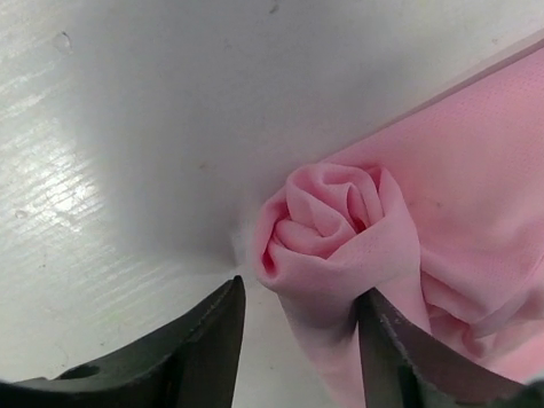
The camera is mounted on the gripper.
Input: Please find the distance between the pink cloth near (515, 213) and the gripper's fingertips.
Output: 91 mm.
